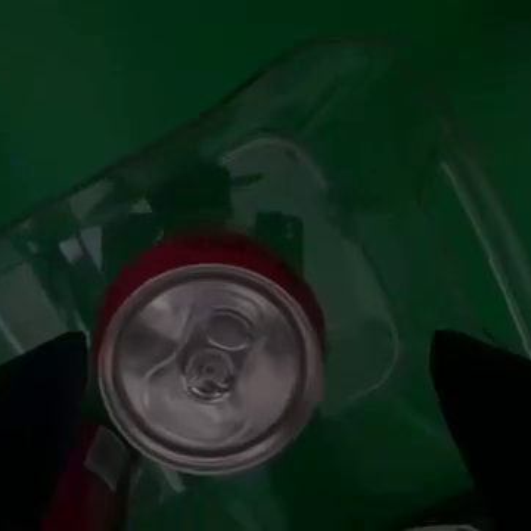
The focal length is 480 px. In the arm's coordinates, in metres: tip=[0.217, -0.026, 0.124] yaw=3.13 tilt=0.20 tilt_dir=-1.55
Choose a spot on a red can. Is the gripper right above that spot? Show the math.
Red can: at (210, 366)
Where the gripper would land: (241, 321)
Error right in the image ~ -0.009 m
Error up in the image ~ -0.012 m
Image right, in the arm's axes = (cos(yaw), sin(yaw)) = (cos(3.13), sin(3.13)) = (-1.000, 0.012)
Image up, in the arm's axes = (-sin(yaw), cos(yaw)) = (-0.012, -1.000)
Move = error right * image right + error up * image up = -0.009 * (-1.000, 0.012) + (-0.012) * (-0.012, -1.000) = (0.009, 0.012) m
Goal = tip + move = (0.217, -0.026) + (0.009, 0.012) = (0.226, -0.014) m
Distance to move = sqrt(0.009**2 + 0.012**2) = 0.015 m
Lined up (within 0.02 m)? 0.015 < 0.02, so yes
